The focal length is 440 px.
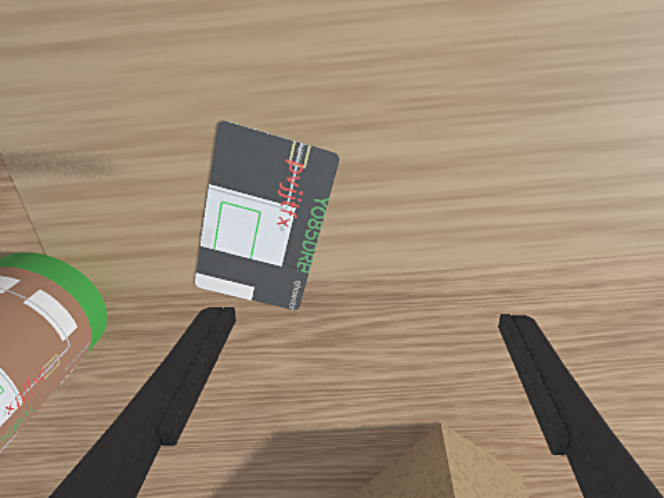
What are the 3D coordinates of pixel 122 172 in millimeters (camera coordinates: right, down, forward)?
(-94, -35, 209)

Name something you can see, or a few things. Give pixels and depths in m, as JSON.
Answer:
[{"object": "card", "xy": [263, 215], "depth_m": 0.212}]

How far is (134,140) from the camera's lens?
0.20 metres

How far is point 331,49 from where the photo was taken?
179mm

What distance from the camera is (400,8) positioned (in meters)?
0.17

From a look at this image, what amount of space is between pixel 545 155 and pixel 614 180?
0.117 ft

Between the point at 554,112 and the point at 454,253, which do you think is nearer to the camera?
the point at 554,112

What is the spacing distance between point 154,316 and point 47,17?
0.461ft

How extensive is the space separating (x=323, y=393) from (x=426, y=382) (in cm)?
6.1

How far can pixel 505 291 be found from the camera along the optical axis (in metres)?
0.22

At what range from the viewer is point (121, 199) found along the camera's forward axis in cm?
21.5

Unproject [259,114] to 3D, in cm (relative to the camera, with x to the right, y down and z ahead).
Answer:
(-3.0, -5.8, 19.3)

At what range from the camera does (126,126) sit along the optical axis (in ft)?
0.66

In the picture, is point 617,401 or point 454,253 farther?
point 617,401

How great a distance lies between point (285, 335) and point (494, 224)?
124 millimetres

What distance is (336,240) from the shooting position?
0.22 meters

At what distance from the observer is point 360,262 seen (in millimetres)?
220
